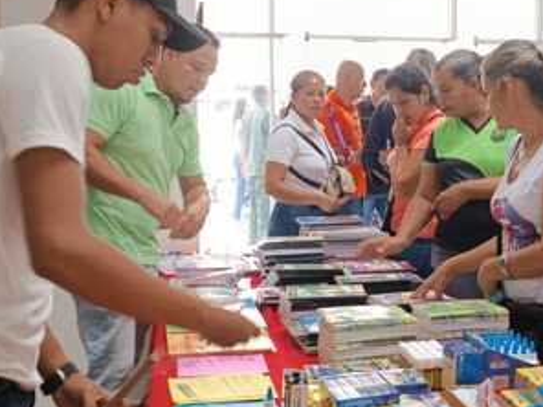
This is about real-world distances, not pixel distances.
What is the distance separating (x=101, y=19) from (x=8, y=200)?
32 cm

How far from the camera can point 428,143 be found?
3103mm

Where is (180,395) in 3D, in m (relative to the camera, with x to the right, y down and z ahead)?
(-0.20, 0.43, 1.82)

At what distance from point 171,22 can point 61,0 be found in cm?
18

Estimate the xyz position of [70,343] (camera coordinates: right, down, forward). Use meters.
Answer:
(-0.90, 0.63, 3.74)

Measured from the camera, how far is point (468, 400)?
1508 millimetres

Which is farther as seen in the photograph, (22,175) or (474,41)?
(474,41)

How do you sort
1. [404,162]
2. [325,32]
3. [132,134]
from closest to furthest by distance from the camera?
[132,134] → [404,162] → [325,32]

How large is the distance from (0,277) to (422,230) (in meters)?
2.01

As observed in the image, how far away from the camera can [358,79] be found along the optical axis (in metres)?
5.87

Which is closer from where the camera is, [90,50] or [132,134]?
[90,50]

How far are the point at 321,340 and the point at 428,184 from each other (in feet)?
3.63

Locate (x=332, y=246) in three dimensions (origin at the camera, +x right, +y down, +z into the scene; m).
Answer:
(0.25, 0.17, 3.17)

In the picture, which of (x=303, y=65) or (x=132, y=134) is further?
(x=303, y=65)

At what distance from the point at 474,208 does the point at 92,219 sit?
125cm

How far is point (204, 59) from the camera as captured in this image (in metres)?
2.87

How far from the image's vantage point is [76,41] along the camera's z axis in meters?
1.31

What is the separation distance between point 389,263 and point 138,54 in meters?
1.66

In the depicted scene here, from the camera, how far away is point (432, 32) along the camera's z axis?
8.57 metres

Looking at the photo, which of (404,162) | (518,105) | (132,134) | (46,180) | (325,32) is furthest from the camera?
(325,32)

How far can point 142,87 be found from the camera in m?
2.64

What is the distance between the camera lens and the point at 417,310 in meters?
1.96

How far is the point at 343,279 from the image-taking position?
2543 millimetres
